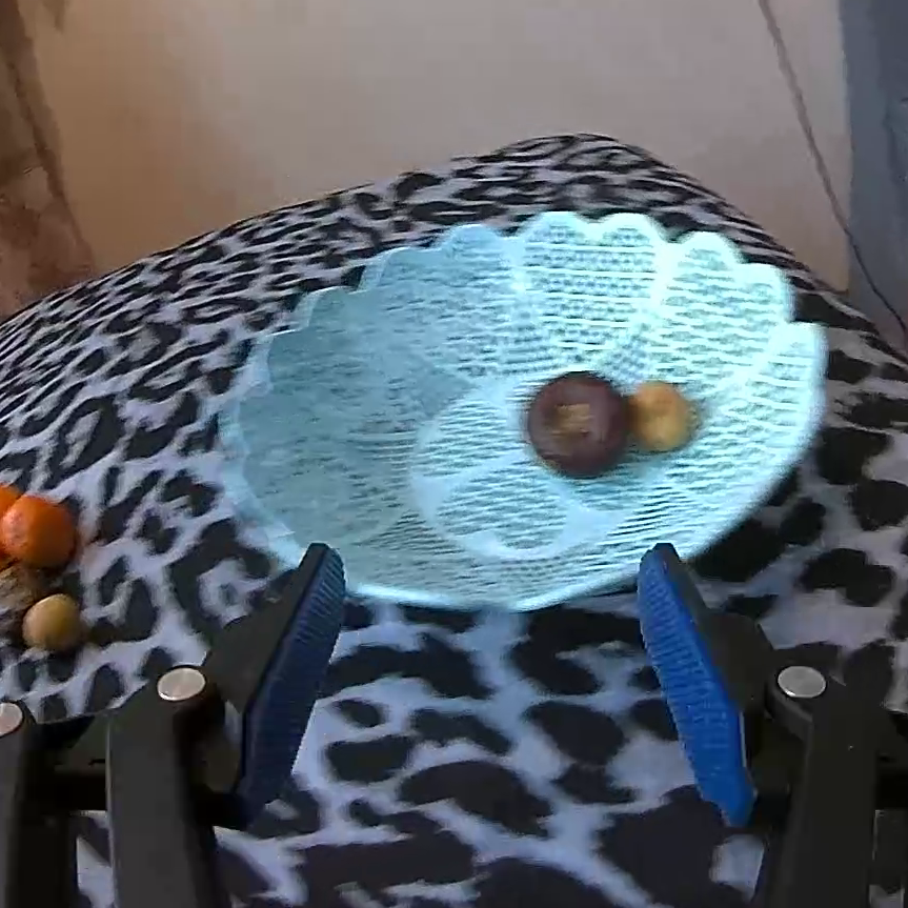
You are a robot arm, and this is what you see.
In reality, the dark round fruit near column 577, row 416 is 3.9 cm wide.
From the camera's viewpoint, the farther of the light blue lattice basket near column 372, row 430 and the dark round fruit near column 577, row 416 is the light blue lattice basket.
The depth of the orange near column 39, row 530 is 25.5 cm.
